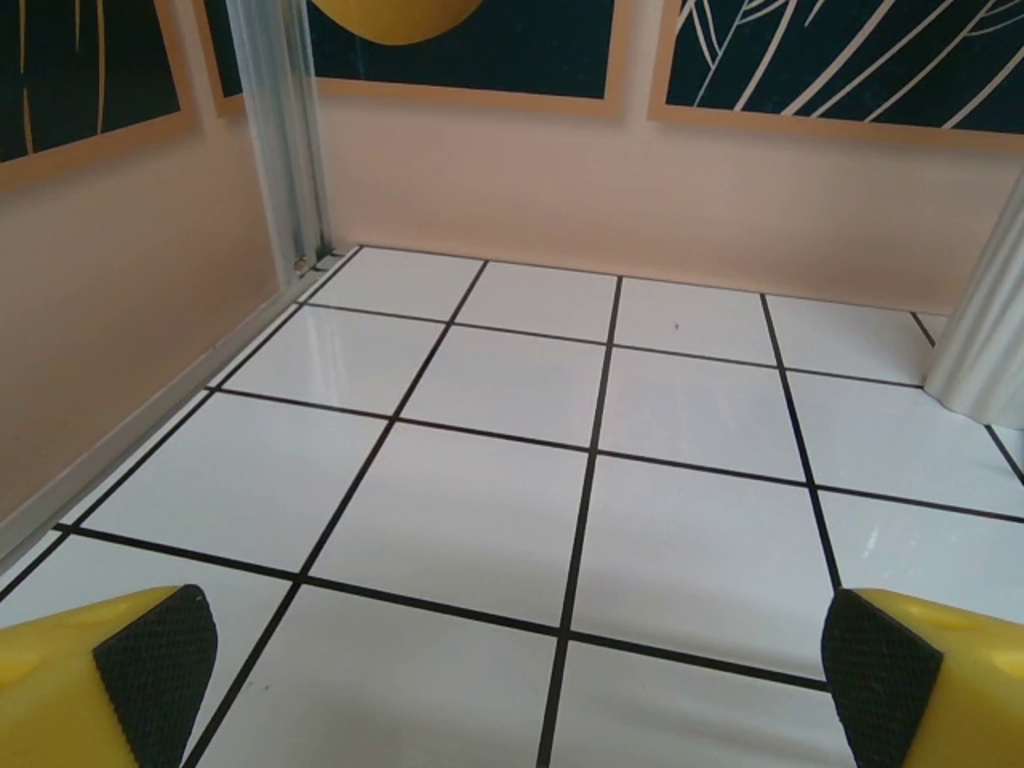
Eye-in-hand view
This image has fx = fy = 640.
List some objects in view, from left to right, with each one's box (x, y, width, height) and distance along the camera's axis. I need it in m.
1. framed botanical picture: [0, 0, 195, 189]; 0.321 m
2. framed botanical picture: [194, 0, 441, 115]; 0.422 m
3. white fluted column: [227, 0, 104, 286]; 0.431 m
4. framed botanical picture: [650, 0, 374, 150]; 0.380 m
5. white fluted column: [925, 174, 99, 255]; 0.318 m

